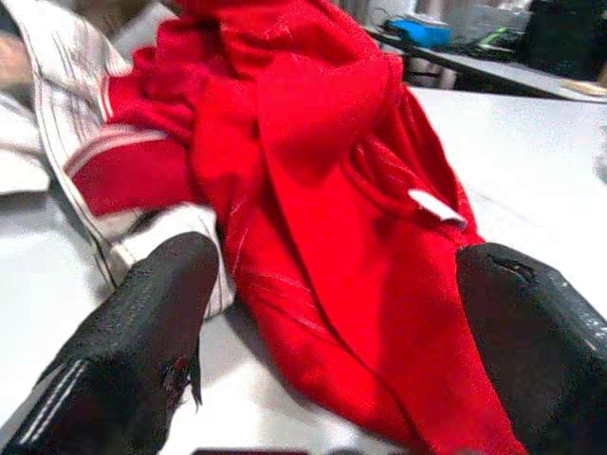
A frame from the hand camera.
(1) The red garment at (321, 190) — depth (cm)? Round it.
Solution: 21 cm
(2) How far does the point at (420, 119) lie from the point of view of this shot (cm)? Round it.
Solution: 24 cm
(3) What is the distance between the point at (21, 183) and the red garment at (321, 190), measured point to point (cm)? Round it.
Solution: 17 cm
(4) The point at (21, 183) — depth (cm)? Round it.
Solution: 22 cm
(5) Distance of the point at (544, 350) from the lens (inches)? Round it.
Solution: 3 in
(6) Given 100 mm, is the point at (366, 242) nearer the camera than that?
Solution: No
